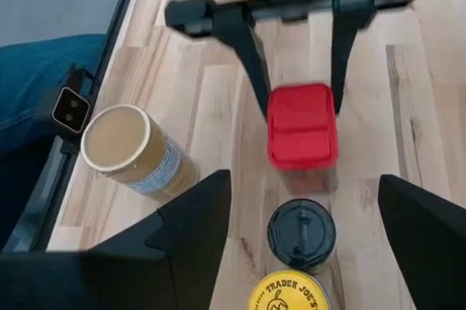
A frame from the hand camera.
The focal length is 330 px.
From the fingertips, the distance to the yellow lid at 287,291 comes to 11.4 cm.
From the fingertips, the distance to the black-topped jar at 300,224 comes to 11.1 cm.
